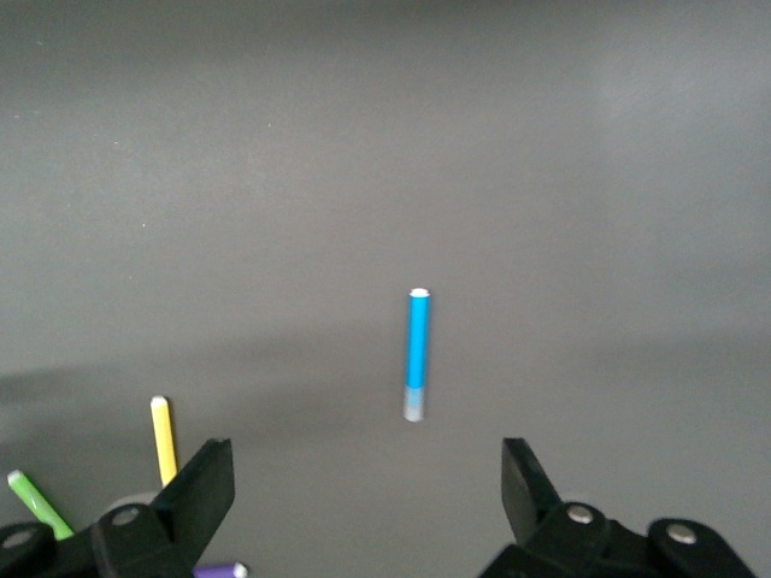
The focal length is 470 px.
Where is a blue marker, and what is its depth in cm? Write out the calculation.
Pixel: (416, 357)
Opposite edges: (413, 422), (420, 288)
Size in pixels = sqrt((420 - 413)**2 + (422 - 288)**2) = 134 px
Actual size ~ 13.9 cm
Depth = focal length * actual size / size in pixels = 470 * 13.9 / 134 = 48.8 cm
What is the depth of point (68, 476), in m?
0.541
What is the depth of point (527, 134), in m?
0.406
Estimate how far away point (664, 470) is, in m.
0.455
